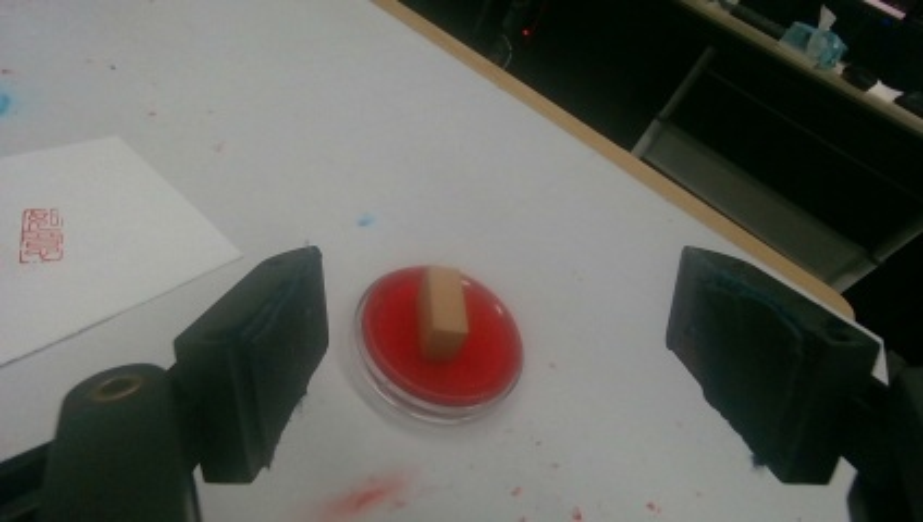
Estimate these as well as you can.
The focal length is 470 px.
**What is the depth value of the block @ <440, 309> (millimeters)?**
193 millimeters

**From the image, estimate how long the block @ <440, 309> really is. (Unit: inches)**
1.5 inches

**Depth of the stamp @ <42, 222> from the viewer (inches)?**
7.9 inches

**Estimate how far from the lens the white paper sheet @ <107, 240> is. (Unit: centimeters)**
20.5 centimeters

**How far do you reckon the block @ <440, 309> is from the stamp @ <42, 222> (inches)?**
6.9 inches

